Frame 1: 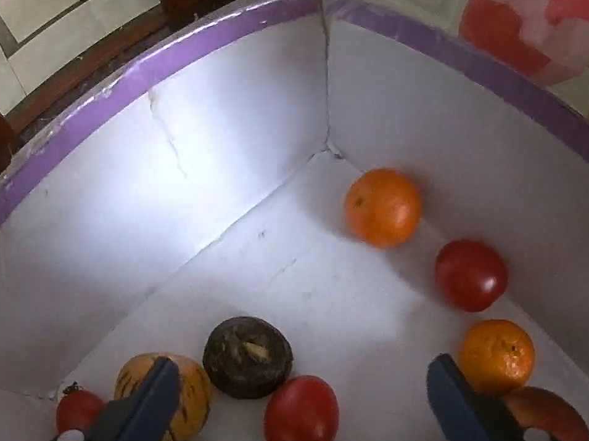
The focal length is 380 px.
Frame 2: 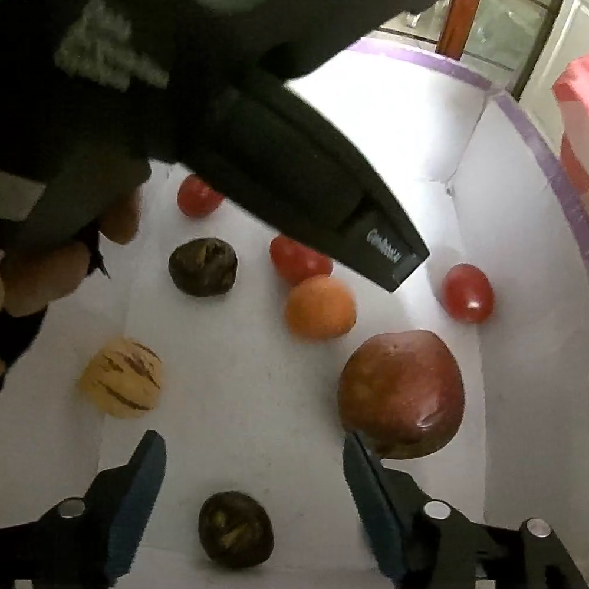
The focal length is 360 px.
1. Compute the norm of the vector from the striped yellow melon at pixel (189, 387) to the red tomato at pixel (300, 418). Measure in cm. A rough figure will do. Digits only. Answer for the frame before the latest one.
5
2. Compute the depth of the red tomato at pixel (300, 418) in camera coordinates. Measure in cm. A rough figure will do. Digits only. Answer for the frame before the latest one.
15
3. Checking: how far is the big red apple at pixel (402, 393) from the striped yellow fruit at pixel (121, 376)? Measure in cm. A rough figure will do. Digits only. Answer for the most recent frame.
13
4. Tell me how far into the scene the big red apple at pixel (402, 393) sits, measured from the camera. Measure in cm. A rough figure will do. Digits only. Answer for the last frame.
14
